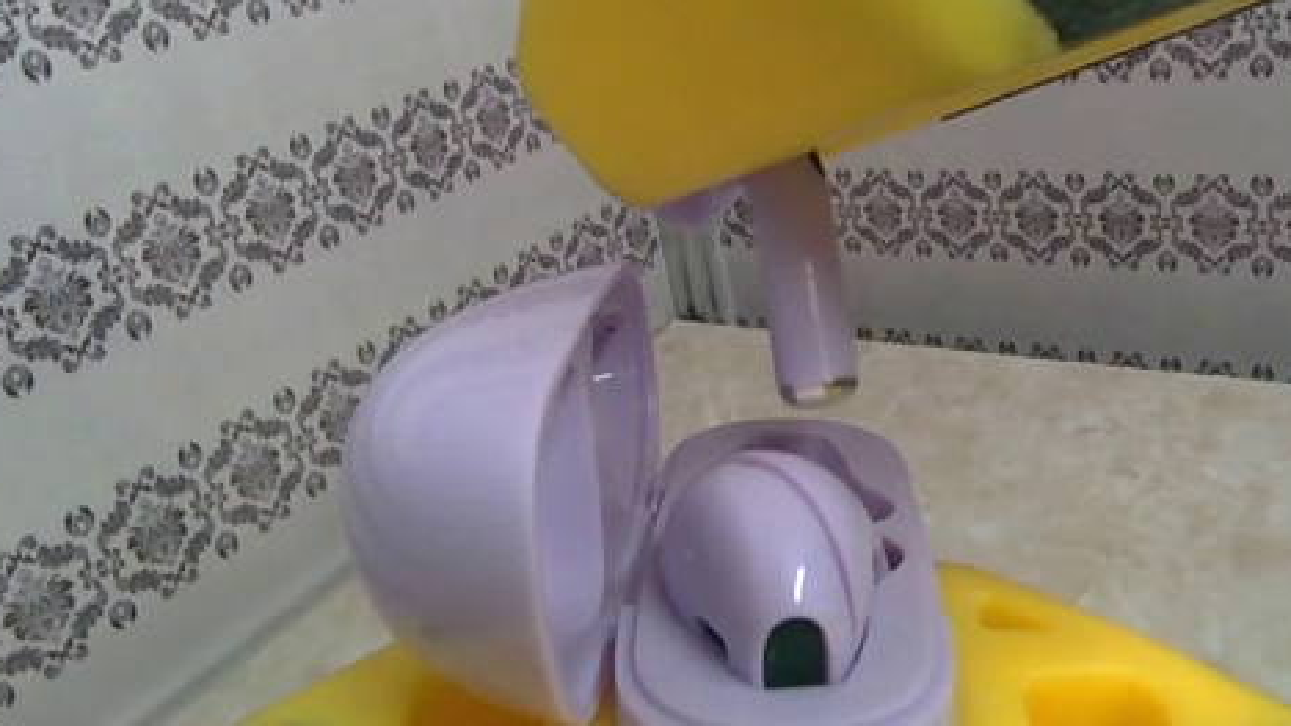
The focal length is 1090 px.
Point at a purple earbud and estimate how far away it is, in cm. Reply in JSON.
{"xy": [771, 556], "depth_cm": 6.1}
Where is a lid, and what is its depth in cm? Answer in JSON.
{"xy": [500, 454], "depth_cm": 5.7}
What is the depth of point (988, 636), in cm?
7.2
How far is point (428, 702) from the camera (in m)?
0.065
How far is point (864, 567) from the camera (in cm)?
6.5
